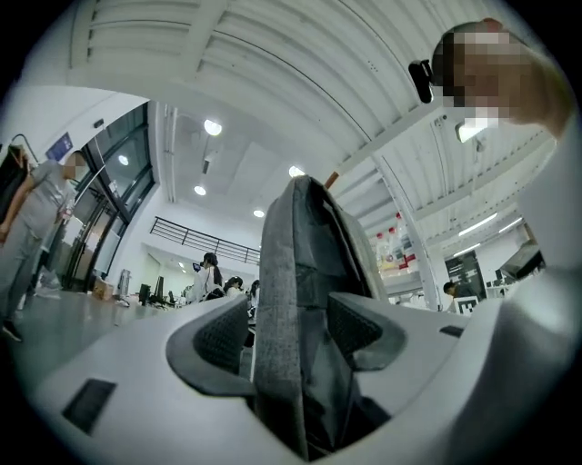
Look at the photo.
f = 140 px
> Which is at less depth: the spot at (217, 196) or the spot at (320, 161)? Use a full sentence.
For the spot at (217, 196) versus the spot at (320, 161), closer to the camera is the spot at (320, 161).
> i need the depth for the spot at (314, 171)
[metres] Roughly is fine. Use a full sentence.
By my estimate, the spot at (314, 171) is 1.7 m from the camera.
> The spot at (180, 179) vs the spot at (220, 247): is the first one nearer the camera? Yes or no?
yes
